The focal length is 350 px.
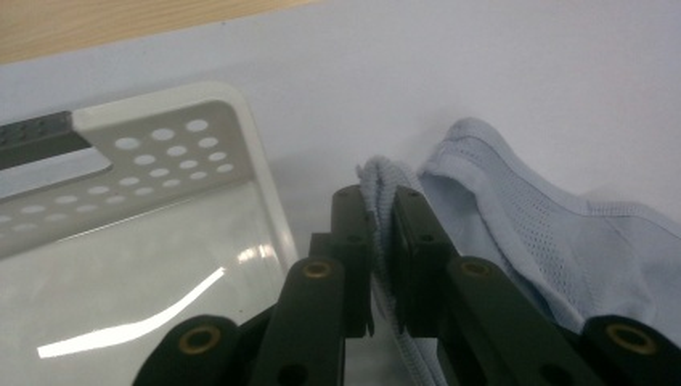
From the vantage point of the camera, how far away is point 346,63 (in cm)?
24.9

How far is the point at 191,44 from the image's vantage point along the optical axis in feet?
0.792

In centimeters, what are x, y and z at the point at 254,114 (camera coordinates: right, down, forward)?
(-5.8, -5.2, 23.2)

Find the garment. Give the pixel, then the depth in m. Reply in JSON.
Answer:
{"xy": [384, 182], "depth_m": 0.107}

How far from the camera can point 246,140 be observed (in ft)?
0.449

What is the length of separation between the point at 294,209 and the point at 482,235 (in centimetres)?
11.5

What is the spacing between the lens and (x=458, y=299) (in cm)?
6.4

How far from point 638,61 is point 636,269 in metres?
0.179

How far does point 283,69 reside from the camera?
24.3 cm

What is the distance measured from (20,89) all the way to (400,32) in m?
0.259

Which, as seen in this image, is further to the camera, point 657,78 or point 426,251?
point 657,78

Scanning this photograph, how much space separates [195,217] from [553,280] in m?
0.214

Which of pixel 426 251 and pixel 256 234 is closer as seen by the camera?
pixel 426 251

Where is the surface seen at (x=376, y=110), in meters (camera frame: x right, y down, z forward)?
(0.025, -0.057, 0.242)

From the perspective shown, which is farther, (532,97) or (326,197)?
(532,97)

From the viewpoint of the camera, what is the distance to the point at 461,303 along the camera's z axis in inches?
2.45

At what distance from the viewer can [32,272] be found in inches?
7.50

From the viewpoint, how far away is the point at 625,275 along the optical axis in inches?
8.03
